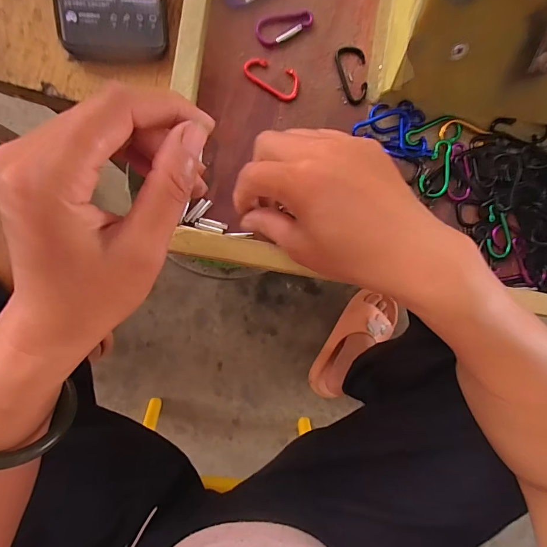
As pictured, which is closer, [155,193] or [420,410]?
[155,193]

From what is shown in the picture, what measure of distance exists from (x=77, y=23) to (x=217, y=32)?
10.2 cm

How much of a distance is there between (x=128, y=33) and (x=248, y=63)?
91 mm

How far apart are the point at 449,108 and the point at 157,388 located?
2.346 ft

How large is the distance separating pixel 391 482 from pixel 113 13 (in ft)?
1.70

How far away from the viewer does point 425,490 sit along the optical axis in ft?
1.31

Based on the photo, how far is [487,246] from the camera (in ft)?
1.01

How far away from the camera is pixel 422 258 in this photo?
19.6 cm

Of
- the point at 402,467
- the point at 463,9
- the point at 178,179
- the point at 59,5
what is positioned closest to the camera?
the point at 178,179

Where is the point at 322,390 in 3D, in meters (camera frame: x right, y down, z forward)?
(0.097, 0.237, 0.746)

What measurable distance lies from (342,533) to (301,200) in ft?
1.32

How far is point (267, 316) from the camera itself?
31.60 inches

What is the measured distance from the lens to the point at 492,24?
0.828 feet

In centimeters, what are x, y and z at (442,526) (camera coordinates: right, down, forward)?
(17.5, 26.3, 38.2)

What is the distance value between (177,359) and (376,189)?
677 mm

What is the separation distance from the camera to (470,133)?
311mm

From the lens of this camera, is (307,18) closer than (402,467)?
Yes

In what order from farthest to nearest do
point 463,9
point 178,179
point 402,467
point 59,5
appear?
1. point 402,467
2. point 59,5
3. point 463,9
4. point 178,179

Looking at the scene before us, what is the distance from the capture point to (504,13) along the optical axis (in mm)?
247

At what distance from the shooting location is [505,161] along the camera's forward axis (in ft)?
0.98

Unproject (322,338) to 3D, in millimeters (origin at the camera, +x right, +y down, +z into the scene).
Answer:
(106, 144, 820)

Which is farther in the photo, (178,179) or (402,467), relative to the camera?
(402,467)

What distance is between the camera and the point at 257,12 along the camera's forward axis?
295 millimetres
